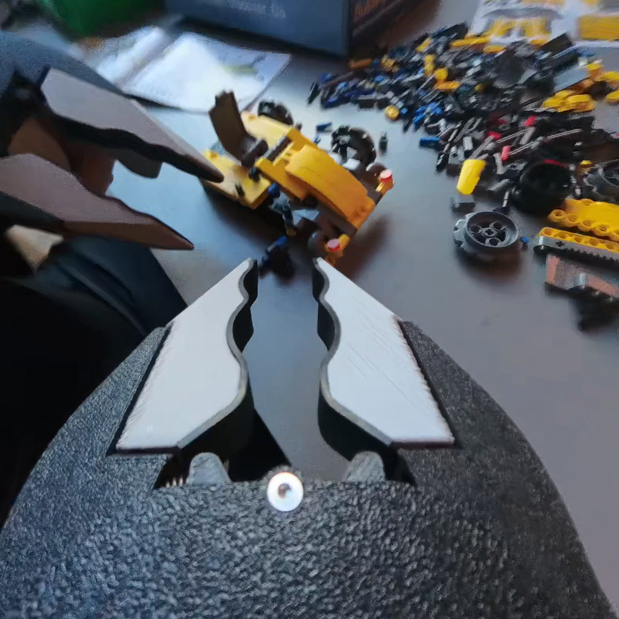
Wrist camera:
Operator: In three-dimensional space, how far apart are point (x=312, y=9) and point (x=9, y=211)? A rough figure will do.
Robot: 35 cm
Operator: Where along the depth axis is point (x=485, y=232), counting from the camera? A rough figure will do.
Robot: 20 cm
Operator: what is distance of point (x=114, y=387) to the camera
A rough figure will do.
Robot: 7 cm
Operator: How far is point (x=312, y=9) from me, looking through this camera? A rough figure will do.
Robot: 30 cm
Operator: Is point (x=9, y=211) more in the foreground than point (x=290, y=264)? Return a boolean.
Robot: true
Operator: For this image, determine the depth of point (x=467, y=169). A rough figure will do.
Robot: 24 cm
